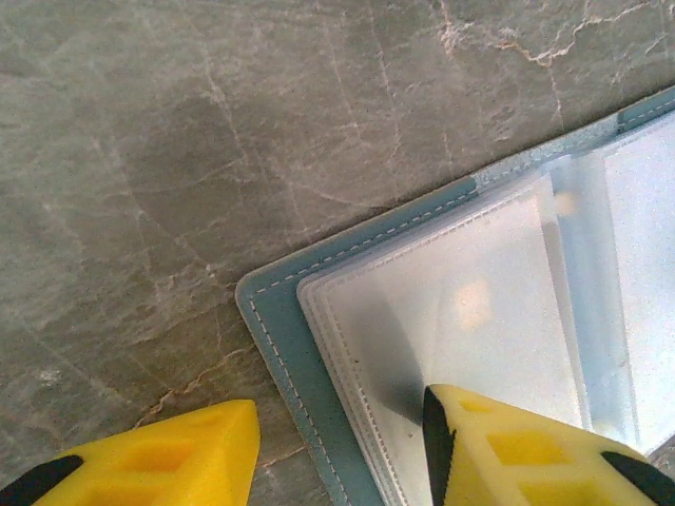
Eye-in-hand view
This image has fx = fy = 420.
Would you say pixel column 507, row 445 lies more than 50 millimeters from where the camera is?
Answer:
yes
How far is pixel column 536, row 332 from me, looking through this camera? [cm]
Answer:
Looks like 10.5 centimeters.
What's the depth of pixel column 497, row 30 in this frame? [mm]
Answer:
The depth is 91 millimeters.
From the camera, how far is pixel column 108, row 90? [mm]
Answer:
Maybe 72 millimeters.
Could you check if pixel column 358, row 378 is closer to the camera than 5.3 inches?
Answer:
yes
